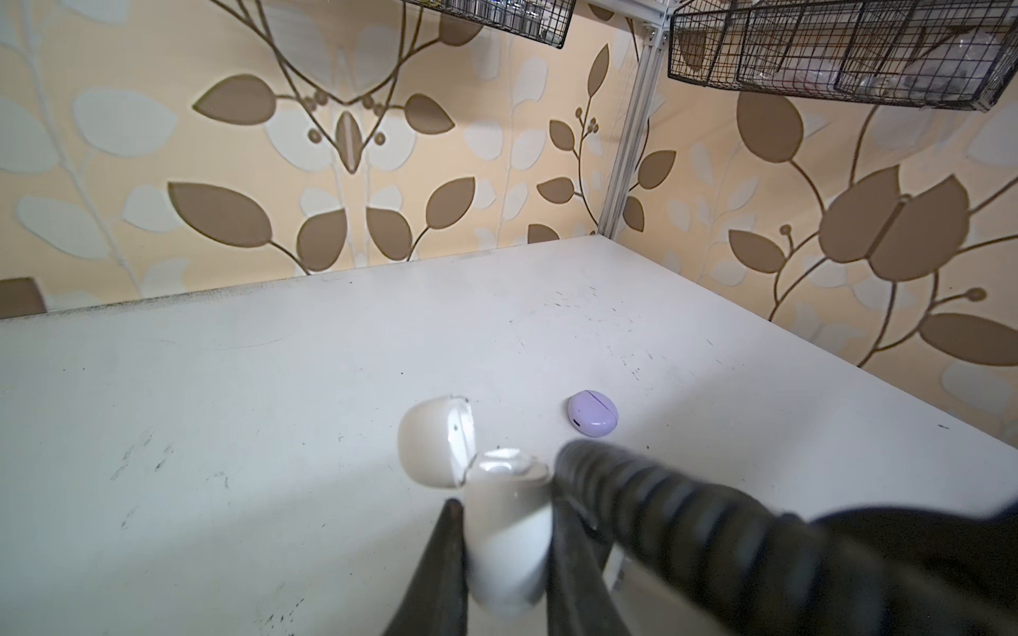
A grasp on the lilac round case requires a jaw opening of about 0.045 m.
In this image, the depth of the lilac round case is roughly 0.353 m.
